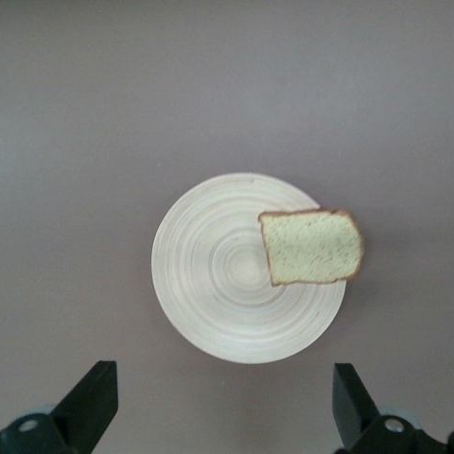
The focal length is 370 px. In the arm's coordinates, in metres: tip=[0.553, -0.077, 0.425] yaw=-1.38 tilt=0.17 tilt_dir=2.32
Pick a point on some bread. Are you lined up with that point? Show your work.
Bread: at (311, 249)
Where the gripper would land: (279, 227)
Error right in the picture ≈ 0.046 m
Error up in the picture ≈ -0.028 m
Picture right, in the arm's axes = (cos(yaw), sin(yaw)) = (cos(-1.38), sin(-1.38)) = (0.190, -0.982)
Picture up, in the arm's axes = (-sin(yaw), cos(yaw)) = (0.982, 0.190)
Move = error right · picture right + error up · picture up = 0.046 · (0.190, -0.982) + (-0.028) · (0.982, 0.190) = (-0.019, -0.050) m
Target = tip + move = (0.553, -0.077) + (-0.019, -0.050) = (0.534, -0.127) m
Length of the move = √((-0.019)² + (-0.050)²) = 0.053 m
Lined up (within 0.02 m)? 0.053 ≥ 0.02, so no
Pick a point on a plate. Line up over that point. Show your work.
Plate: at (228, 312)
Where the gripper would land: (279, 227)
Error right in the picture ≈ -0.085 m
Error up in the picture ≈ -0.145 m
Picture right, in the arm's axes = (cos(yaw), sin(yaw)) = (cos(-1.38), sin(-1.38)) = (0.190, -0.982)
Picture up, in the arm's axes = (-sin(yaw), cos(yaw)) = (0.982, 0.190)
Move = error right · picture right + error up · picture up = -0.085 · (0.190, -0.982) + (-0.145) · (0.982, 0.190) = (-0.159, 0.056) m
Target = tip + move = (0.553, -0.077) + (-0.159, 0.056) = (0.394, -0.021) m
Length of the move = √((-0.159)² + 0.056²) = 0.169 m
Lined up before the move (within 0.02 m)? 0.169 ≥ 0.02, so no
